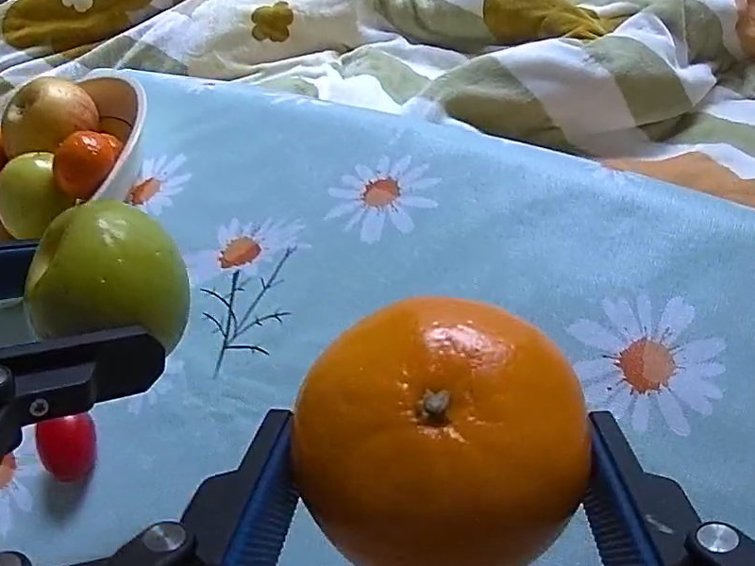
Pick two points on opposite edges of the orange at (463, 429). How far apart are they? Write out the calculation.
True size ~ 5.4 cm
Edges: (322, 529), (565, 357)
Size in pixels = sqrt((565 - 322)**2 + (529 - 357)**2) = 298 px
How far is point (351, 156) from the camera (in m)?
0.299
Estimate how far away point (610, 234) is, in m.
0.244
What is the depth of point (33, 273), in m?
0.134
